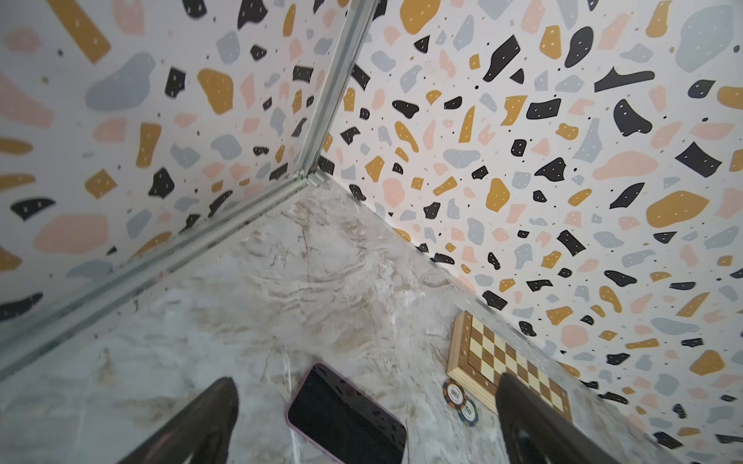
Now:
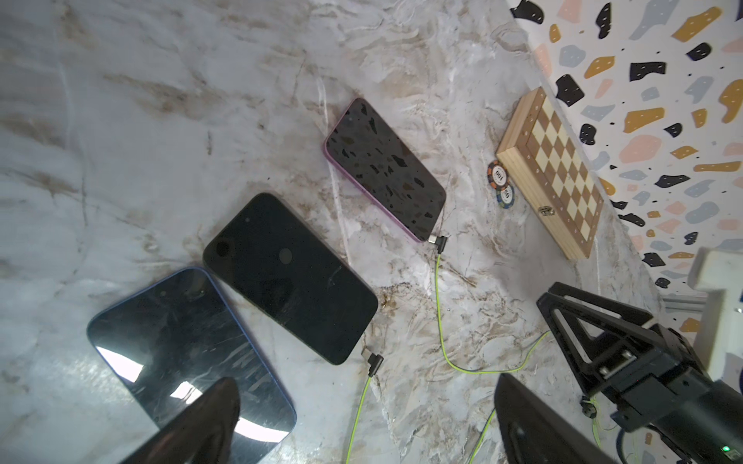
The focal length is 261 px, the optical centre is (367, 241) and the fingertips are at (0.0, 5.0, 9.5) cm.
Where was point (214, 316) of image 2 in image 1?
out of view
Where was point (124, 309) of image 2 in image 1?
out of view
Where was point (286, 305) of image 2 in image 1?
out of view
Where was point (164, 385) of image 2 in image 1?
out of view
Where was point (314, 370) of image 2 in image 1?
out of view
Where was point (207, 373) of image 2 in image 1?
out of view
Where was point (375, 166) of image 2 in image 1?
[334, 422]
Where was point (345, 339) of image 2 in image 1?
out of view
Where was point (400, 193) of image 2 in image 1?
[359, 444]
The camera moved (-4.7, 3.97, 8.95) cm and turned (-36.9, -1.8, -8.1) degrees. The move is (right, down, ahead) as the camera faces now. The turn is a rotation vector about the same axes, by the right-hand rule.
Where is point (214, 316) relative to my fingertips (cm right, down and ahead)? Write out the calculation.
In image 1: out of view, so can't triangulate
Depth by eye ~ 18.6 cm
Right of the camera ~ -10.9 cm
Down from the camera ~ 5.0 cm
From the fingertips = (right, down, depth) - fingertips = (-10.9, 5.0, 18.6) - (0.0, 5.0, 9.5) = (-10.9, 0.0, 9.1) cm
Would closing now pinch that exact spot? no
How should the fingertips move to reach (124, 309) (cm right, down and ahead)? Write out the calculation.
In image 1: out of view, so can't triangulate
Depth by eye ~ 16.2 cm
Right of the camera ~ -15.1 cm
Down from the camera ~ 3.9 cm
From the fingertips = (right, down, depth) - fingertips = (-15.1, 3.9, 16.2) - (0.0, 5.0, 9.5) = (-15.1, -1.1, 6.7) cm
Would closing now pinch that exact spot? no
